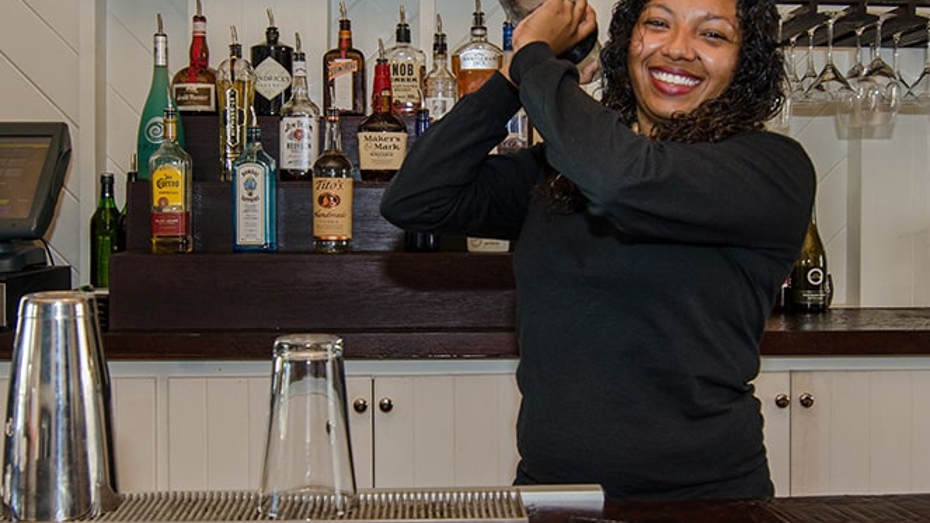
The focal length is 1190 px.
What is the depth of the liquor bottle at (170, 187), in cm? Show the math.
Opposite edges: (169, 105), (172, 252)
Physical size ~ 31.5 cm
Size in pixels = sqrt((172 - 169)**2 + (252 - 105)**2) = 147 px
Distance from the camera = focal length * physical size / size in pixels = 1190 * 31.5 / 147 = 255.0 cm
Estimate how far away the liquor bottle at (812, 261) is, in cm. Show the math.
Opposite edges: (814, 219), (806, 313)
Physical size ~ 22.9 cm
Size in pixels = sqrt((814 - 806)**2 + (313 - 219)**2) = 94 px
Distance from the camera = focal length * physical size / size in pixels = 1190 * 22.9 / 94 = 289.9 cm
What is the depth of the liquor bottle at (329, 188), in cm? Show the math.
Opposite edges: (332, 109), (332, 250)
Physical size ~ 30.3 cm
Size in pixels = 250 - 109 = 141 px
Distance from the camera = focal length * physical size / size in pixels = 1190 * 30.3 / 141 = 255.7 cm
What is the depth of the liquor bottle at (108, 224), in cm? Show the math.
Opposite edges: (106, 173), (106, 290)
Physical size ~ 28.3 cm
Size in pixels = 290 - 173 = 117 px
Distance from the camera = focal length * physical size / size in pixels = 1190 * 28.3 / 117 = 287.8 cm
